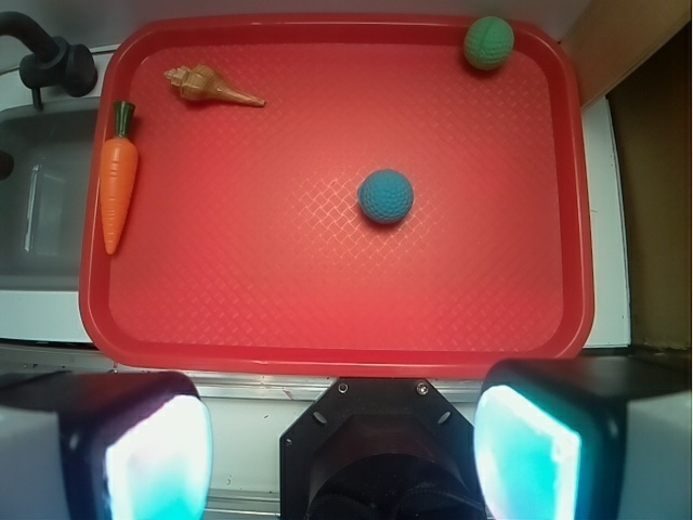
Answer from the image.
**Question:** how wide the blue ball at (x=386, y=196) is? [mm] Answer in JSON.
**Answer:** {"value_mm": 41}

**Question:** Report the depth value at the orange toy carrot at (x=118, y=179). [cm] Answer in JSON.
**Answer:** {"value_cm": 29}

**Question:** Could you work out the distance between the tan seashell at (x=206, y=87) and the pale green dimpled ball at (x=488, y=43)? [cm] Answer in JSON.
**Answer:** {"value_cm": 24}

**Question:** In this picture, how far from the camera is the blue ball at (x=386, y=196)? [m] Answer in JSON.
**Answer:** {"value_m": 0.26}

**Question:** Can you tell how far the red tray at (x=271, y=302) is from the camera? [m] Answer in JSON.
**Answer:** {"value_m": 0.29}

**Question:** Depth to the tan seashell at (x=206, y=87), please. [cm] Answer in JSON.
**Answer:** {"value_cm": 30}

